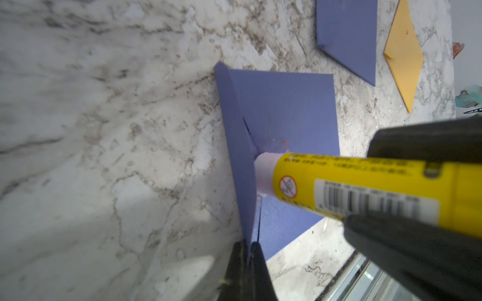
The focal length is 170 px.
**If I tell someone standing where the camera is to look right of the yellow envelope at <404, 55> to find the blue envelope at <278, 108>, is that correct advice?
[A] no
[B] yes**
[A]

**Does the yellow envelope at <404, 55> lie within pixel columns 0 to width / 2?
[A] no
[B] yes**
[A]

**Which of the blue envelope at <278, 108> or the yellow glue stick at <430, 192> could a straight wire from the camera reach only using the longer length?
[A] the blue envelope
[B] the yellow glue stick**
[A]

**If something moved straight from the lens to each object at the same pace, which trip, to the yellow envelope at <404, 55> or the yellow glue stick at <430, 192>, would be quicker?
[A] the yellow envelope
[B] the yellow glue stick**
[B]

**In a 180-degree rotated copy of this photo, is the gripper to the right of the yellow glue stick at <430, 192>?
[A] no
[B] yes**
[B]

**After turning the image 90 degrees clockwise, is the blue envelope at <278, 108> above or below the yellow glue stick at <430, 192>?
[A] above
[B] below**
[A]

